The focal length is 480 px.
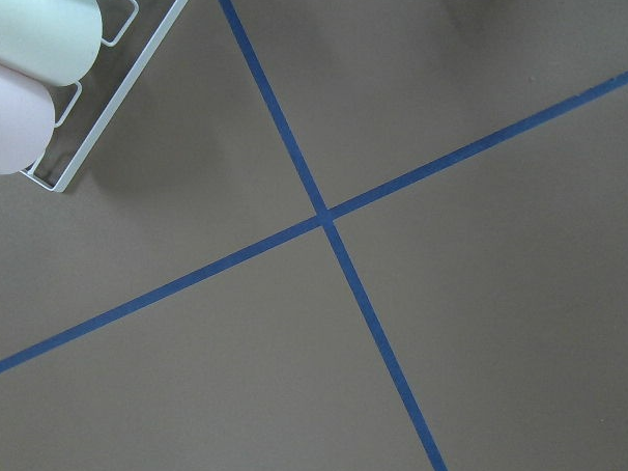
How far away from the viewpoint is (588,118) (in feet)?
1.311

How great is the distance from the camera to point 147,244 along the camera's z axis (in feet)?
1.372

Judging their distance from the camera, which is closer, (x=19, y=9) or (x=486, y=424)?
(x=19, y=9)

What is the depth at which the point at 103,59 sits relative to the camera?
0.425m

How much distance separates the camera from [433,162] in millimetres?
406

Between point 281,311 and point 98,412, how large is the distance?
0.182m

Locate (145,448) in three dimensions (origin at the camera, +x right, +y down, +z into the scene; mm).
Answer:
(-145, 183, 411)

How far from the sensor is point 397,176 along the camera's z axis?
16.04 inches

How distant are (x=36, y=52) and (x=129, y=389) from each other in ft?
0.899

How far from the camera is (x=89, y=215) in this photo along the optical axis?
16.62 inches

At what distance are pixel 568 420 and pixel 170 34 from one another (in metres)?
0.468

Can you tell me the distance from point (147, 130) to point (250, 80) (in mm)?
100

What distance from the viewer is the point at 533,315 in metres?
0.396

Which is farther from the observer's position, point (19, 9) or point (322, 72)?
point (322, 72)

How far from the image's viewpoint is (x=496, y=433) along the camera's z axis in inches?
15.52

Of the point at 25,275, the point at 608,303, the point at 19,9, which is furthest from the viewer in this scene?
the point at 25,275

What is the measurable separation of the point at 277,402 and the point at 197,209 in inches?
7.01

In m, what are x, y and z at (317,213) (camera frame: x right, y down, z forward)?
(0.003, -0.019, 0.410)

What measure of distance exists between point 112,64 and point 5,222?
0.170 metres

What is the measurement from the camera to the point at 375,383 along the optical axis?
401 mm

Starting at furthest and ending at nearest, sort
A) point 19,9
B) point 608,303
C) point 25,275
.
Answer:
point 25,275 > point 608,303 > point 19,9

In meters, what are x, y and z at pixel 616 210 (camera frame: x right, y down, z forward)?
(0.246, -0.021, 0.395)
